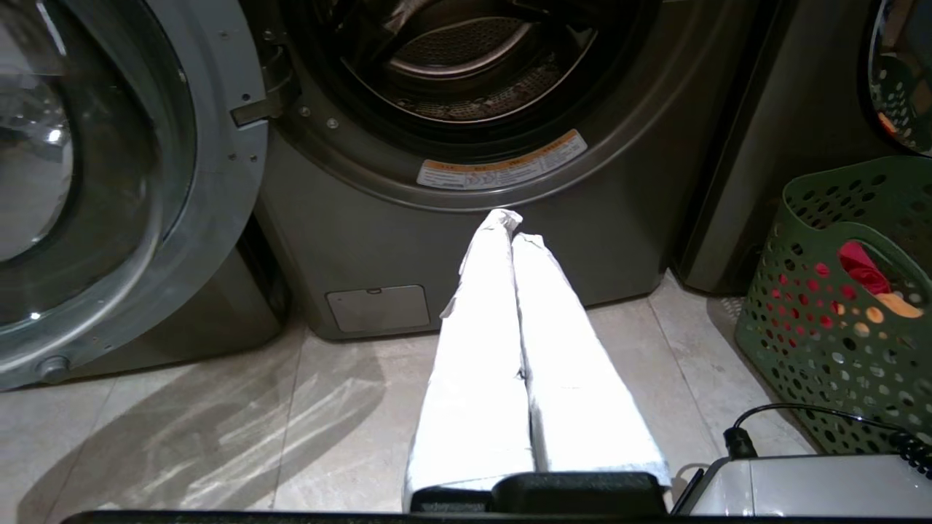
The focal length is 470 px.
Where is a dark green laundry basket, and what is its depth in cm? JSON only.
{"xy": [839, 354], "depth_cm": 58.3}
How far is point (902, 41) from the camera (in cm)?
54.0
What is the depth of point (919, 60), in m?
0.55
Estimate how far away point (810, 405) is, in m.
0.64
